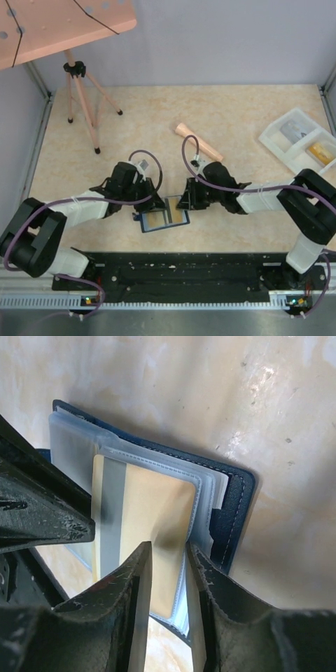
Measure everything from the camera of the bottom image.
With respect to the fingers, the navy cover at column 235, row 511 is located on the right.
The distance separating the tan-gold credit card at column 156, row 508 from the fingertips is 20 mm.
